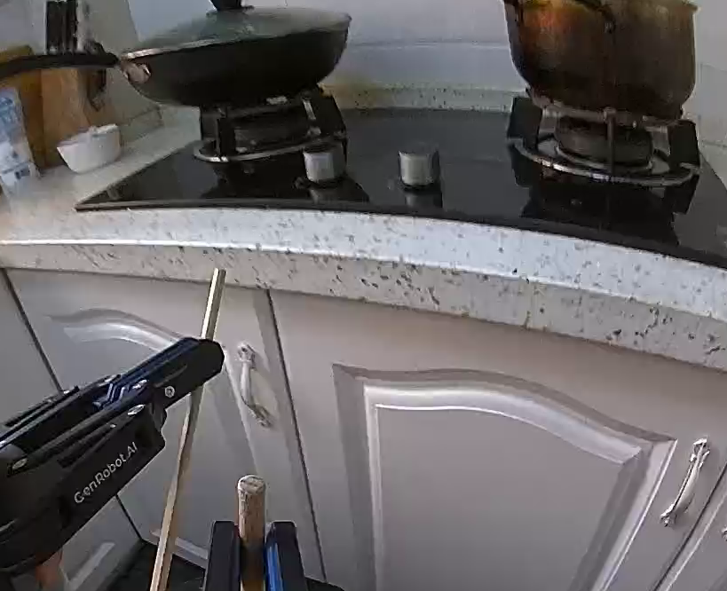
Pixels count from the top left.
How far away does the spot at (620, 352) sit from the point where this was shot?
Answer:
38.7 centimetres
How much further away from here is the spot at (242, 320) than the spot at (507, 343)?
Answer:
10.5 centimetres
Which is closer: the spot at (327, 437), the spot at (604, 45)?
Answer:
the spot at (604, 45)
